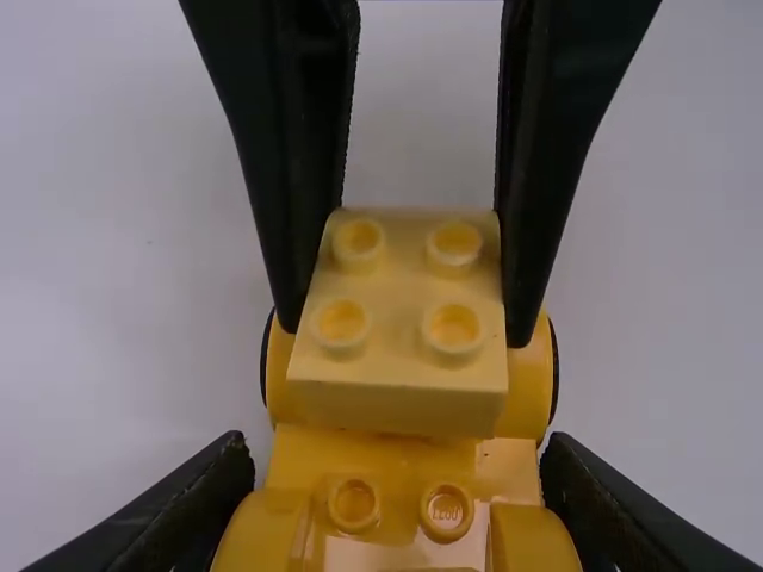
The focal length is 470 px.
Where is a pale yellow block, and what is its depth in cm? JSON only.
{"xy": [364, 372], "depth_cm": 7.2}
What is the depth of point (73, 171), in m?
0.168
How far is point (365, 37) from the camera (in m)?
0.224
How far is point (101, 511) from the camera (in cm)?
10.2
